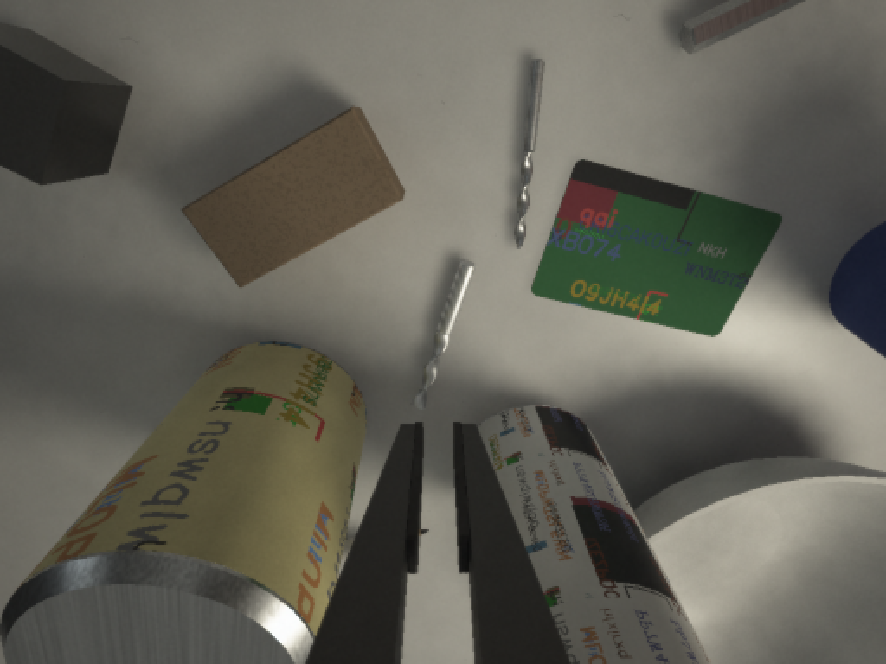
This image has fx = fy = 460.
Please report the distance between the fingertips and the drill bit at <530, 144>. (Unit: metres)
Answer:
0.11 meters
What forward advance puts the fingertips level with the drill bit at <445, 327> (metres)?
Answer:
0.07 meters
I want to know the distance between the gripper fingertips and the card at <651, 249>. (Unit: metres)
Answer:
0.12 meters
Gripper needs to go left or right to reach the block at <56, 109>?
Answer:
Left
Which is nearer to the fingertips of the gripper, the can at <208, 526> or the box at <296, 197>?
Answer:
The can
what move, relative to the hand itself, reaches the can at <587, 542>
(Unit: metres)
Answer:
Right: 0.05 meters; down: 0.04 meters; forward: 0.00 meters
does the gripper need to shift left to line up with the bowl at <777, 559>
True or false?
Answer:
False
